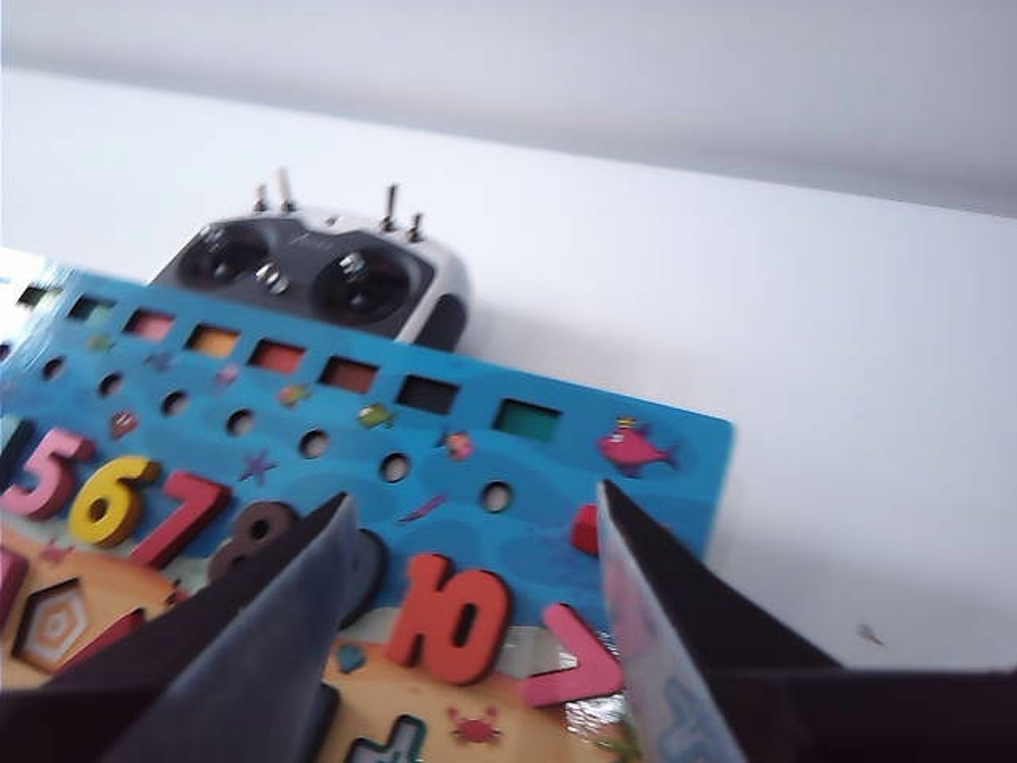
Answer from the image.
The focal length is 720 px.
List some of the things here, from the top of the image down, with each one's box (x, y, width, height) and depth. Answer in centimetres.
blue number puzzle board: [0, 253, 733, 378]; 28.1 cm
pink number five piece: [0, 428, 95, 92]; 31.2 cm
red number seven piece: [130, 471, 100, 98]; 28.9 cm
red block: [570, 504, 29, 52]; 25.5 cm
red number seven piece: [386, 553, 126, 132]; 25.1 cm
pink number seven piece: [521, 602, 102, 105]; 23.7 cm
red block: [57, 609, 88, 63]; 27.6 cm

